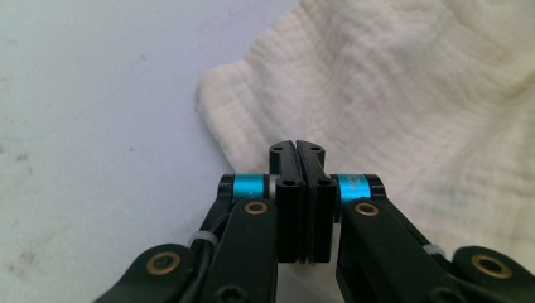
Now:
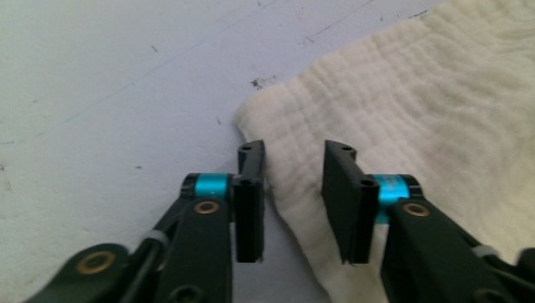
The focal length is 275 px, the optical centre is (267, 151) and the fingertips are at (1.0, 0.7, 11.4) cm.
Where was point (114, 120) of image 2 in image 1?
[111, 115]
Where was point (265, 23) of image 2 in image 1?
[235, 28]
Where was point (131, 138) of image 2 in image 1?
[125, 128]
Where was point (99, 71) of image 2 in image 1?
[99, 77]
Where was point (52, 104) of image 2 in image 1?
[62, 105]
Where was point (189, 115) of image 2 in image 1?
[171, 106]
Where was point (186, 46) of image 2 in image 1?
[169, 52]
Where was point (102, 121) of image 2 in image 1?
[102, 116]
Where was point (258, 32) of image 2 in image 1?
[228, 36]
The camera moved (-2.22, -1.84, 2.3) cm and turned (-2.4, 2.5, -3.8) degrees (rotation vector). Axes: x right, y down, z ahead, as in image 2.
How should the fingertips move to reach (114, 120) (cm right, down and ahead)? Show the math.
In image 1: (111, 115)
Lens distortion: small
Corrected for the turn = (111, 115) rotated by (2.4, -2.5, 3.8) degrees = (97, 91)
Parallax in y = 91 - 120 = -29 px
Pixels from centre = 91 - 151 = -60 px
Depth = (focal length * move down - pixels from centre * move ahead) / parallax = (275 * (-1.84) - (-60) * 2.3) / (-29) = (-506 - (-138)) / (-29) = -368 / (-29) = 12.7 cm
Right of the camera = (x - centre x) * depth / focal length = (114 - 267) * 12.7 / 275 = -7.1 cm
Down from the camera = (y - centre y) * depth / focal length = (120 - 151) * 12.7 / 275 = -1.4 cm
From the fingertips = (right, down, depth) - fingertips = (-7.1, -1.4, 12.7) - (1.0, 0.7, 11.4) = (-8.1, -2.1, 1.3) cm
Is that point where the fingertips would close? no
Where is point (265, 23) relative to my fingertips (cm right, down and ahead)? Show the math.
In image 1: (235, 28)
Lens distortion: small
Corrected for the turn = (235, 28) rotated by (2.4, -2.5, 3.8) degrees = (231, 11)
Parallax in x = 231 - 265 = -34 px
Pixels from centre = 231 - 267 = -36 px
Depth = (focal length * move right - pixels from centre * move ahead) / parallax = (275 * (-2.22) - (-36) * 2.3) / (-34) = (-610.5 - (-82.8)) / (-34) = -527.7 / (-34) = 15.5 cm
Right of the camera = (x - centre x) * depth / focal length = (265 - 267) * 15.5 / 275 = -0.1 cm
Down from the camera = (y - centre y) * depth / focal length = (23 - 151) * 15.5 / 275 = -7.2 cm
From the fingertips = (right, down, depth) - fingertips = (-0.1, -7.2, 15.5) - (1.0, 0.7, 11.4) = (-1.1, -7.9, 4.1) cm
Is that point where the fingertips would close? no
